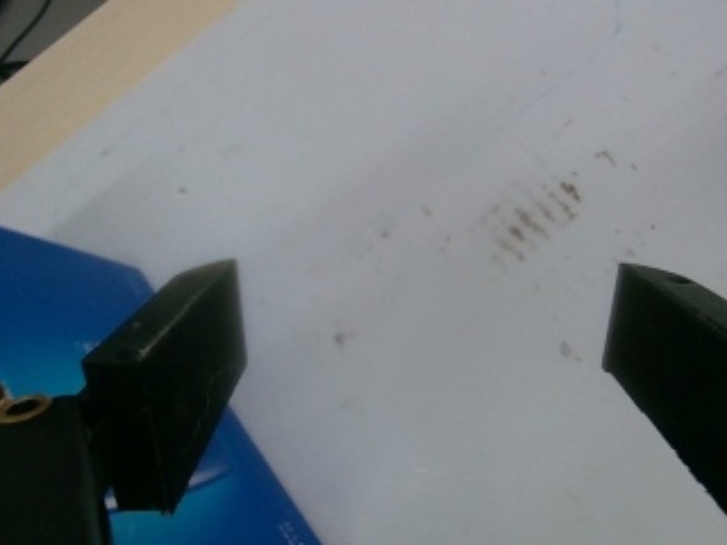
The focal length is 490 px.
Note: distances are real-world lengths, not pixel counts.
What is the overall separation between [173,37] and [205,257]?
0.18 metres

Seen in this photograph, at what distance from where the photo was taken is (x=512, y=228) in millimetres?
318

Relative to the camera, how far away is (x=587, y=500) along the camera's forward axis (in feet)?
0.95

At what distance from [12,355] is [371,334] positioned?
0.630 ft

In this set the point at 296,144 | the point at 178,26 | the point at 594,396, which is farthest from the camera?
the point at 178,26

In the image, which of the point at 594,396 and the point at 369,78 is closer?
the point at 594,396

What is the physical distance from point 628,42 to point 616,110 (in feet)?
0.16

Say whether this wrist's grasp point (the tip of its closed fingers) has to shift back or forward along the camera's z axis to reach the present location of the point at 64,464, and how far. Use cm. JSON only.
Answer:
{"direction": "back", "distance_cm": 5.7}

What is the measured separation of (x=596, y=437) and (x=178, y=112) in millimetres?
357

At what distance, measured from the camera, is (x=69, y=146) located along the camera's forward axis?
0.37 metres

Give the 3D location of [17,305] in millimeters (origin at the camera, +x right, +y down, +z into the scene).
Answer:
(-143, 14, 204)

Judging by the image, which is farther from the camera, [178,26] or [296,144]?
[178,26]

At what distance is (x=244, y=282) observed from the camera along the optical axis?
0.34 metres

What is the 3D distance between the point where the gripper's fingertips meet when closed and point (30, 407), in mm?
75

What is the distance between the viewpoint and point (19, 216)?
0.36 m

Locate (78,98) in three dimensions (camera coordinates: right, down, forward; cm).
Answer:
(-22.0, -13.4, 38.1)

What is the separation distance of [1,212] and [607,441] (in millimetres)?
446

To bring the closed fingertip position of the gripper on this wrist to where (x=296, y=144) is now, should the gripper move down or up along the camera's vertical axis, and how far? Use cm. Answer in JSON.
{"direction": "up", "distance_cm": 9.6}

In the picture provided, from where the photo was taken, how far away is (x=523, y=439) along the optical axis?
300 mm

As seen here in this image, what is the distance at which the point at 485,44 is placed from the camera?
0.34m

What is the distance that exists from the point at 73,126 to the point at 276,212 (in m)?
0.18

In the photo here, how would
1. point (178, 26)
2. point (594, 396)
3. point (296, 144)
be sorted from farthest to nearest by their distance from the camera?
point (178, 26), point (296, 144), point (594, 396)

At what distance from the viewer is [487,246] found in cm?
31.8

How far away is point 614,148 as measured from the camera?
12.48 inches

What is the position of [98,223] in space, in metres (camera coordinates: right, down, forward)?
(-0.189, -0.035, 0.355)

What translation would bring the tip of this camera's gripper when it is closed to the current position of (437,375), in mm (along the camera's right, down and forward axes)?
(34, 59, 199)

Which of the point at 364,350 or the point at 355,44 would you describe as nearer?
the point at 364,350
